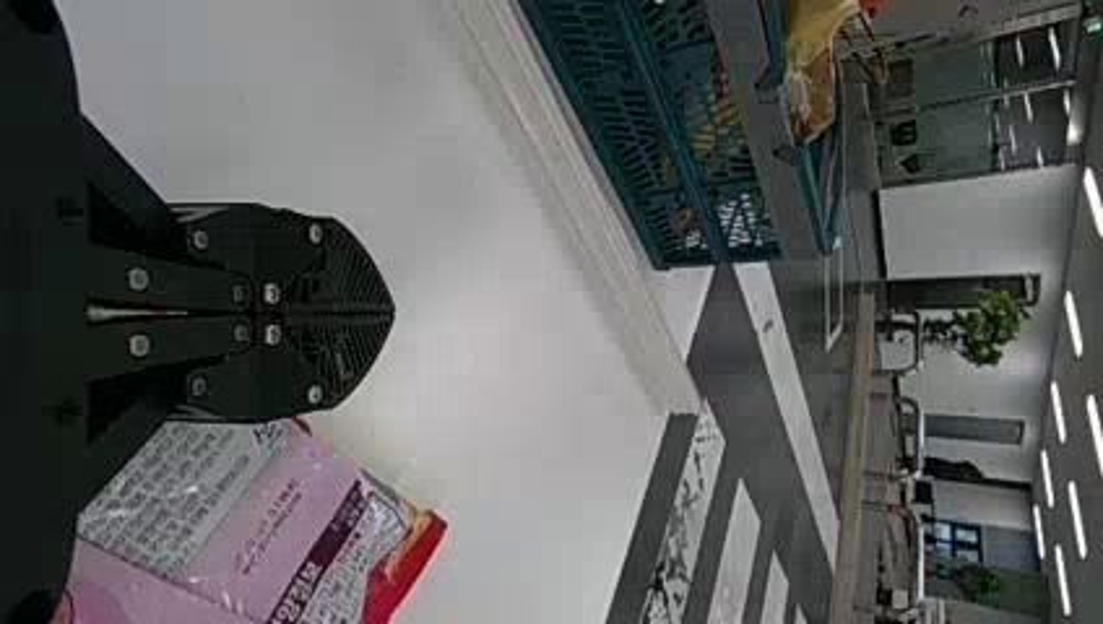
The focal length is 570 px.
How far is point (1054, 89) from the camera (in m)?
7.067
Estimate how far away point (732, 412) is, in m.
3.076
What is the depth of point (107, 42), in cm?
20.0
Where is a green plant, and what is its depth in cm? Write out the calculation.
Location: (979, 331)
Endpoints: (956, 349), (997, 292)
Apparent size = √((997 − 956)² + (349 − 292)²) = 70 px
Physical size ≈ 85.3 cm
Depth = focal length × physical size / apparent size = 570 × 85.3 / 70 = 694.6 cm
